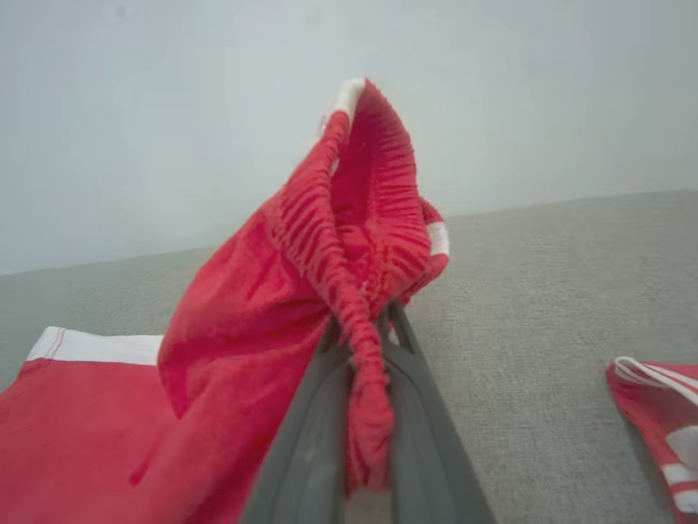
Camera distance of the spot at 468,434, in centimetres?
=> 14.9
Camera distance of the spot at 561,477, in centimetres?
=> 12.9
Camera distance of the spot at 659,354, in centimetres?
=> 16.1
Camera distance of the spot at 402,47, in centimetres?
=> 33.6
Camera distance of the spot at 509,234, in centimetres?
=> 25.4
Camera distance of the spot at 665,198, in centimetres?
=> 27.3
